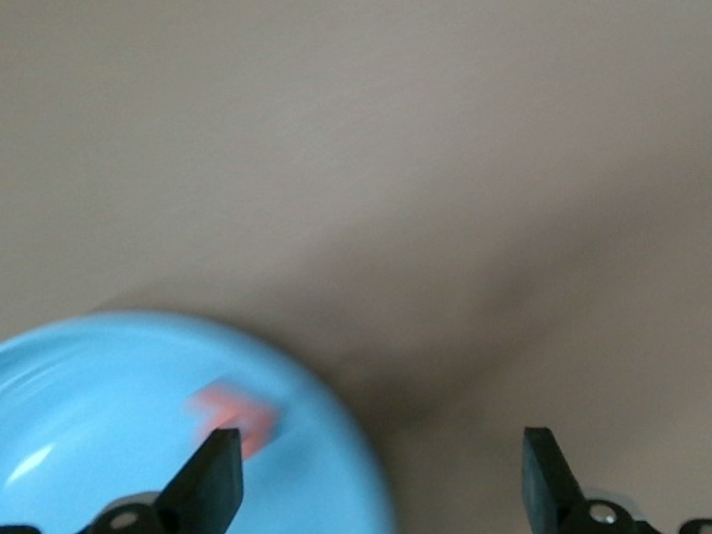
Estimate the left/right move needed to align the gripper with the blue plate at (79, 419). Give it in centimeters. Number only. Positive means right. -12.8
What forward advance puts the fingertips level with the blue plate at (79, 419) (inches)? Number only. 2.2
